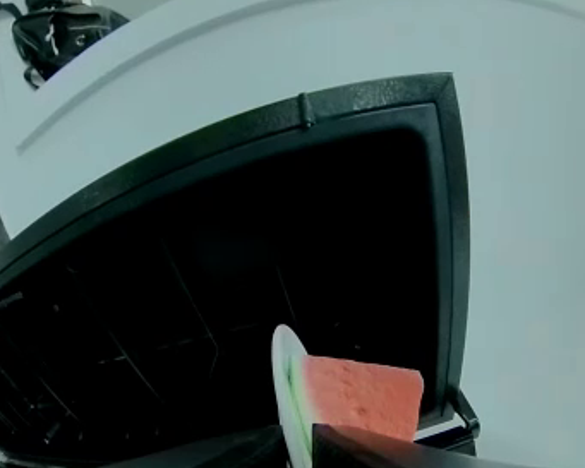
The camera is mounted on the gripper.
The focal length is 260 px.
Find the distance between the point at (x=446, y=400) and the camera. Round it.
24cm
Find the distance between the point at (x=374, y=96) and the camera. Round it.
17cm
Find the distance between the point at (x=237, y=326) and the camera. Round it.
54cm
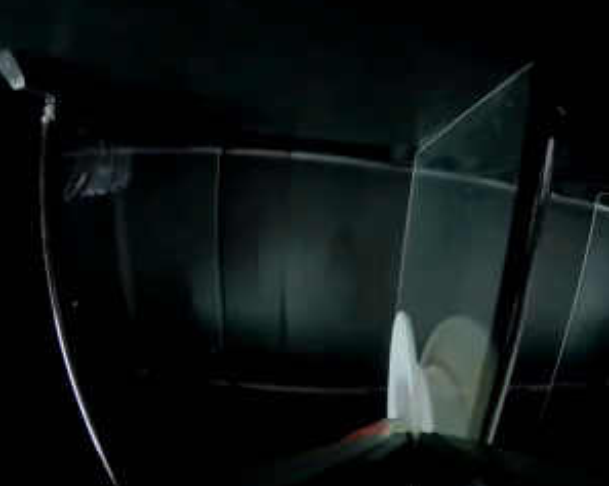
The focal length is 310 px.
Find the distance between the point at (x=382, y=290) and the camera. Round it.
34cm
Find the distance between the point at (x=353, y=333) and the camera. Round it.
35cm
Find the distance between the point at (x=382, y=388) and the camera. Round it.
35cm
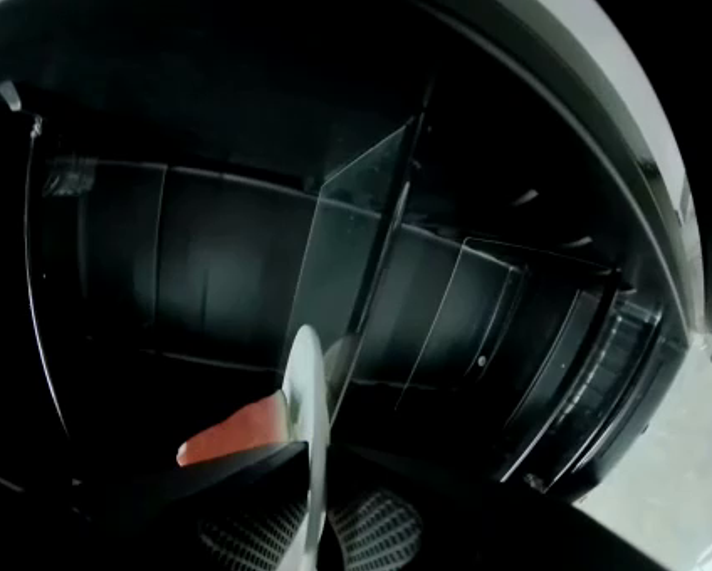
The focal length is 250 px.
Find the distance between the point at (x=256, y=311) and the camera. Round it.
34cm
Find the distance between the point at (x=402, y=277) and the camera. Round it.
40cm
Find the distance between the point at (x=180, y=284) and the camera. Round it.
30cm
